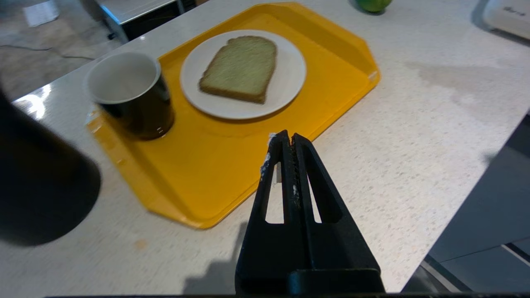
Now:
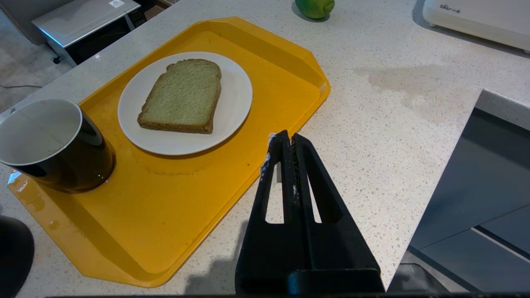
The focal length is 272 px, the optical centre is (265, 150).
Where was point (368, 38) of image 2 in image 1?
[422, 35]
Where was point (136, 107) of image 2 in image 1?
[197, 72]
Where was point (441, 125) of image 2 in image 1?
[490, 124]
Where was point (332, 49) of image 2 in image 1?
[385, 42]
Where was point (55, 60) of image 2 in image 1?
[110, 36]
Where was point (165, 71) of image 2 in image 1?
[225, 44]
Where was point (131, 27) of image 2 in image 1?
[182, 11]
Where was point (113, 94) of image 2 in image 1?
[176, 61]
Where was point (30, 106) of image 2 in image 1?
[116, 56]
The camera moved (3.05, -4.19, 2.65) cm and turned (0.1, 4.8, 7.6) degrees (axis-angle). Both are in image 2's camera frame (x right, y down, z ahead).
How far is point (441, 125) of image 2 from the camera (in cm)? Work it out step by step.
Match in image 1: (490, 124)
Lens distortion: small
Without the rotation = (490, 124) rotated by (-0.1, -4.8, -7.6) degrees = (449, 100)
Parallax in y = 100 - 125 = -25 px
Pixels from centre = 100 - 150 = -50 px
Depth = (focal length · move down - pixels from centre · move ahead) / parallax = (272 · (-4.19) - (-50) · 2.65) / (-25) = (-1139.68 - (-132.5)) / (-25) = -1007.18 / (-25) = 40.3 cm
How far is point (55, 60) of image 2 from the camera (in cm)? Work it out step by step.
Match in image 1: (110, 36)
Lens distortion: small
Without the rotation = (110, 36) rotated by (-0.1, -4.8, -7.6) degrees = (64, 54)
Parallax in x = 64 - 55 = 9 px, too small to triangulate
Estimated depth ≈ 169.1 cm
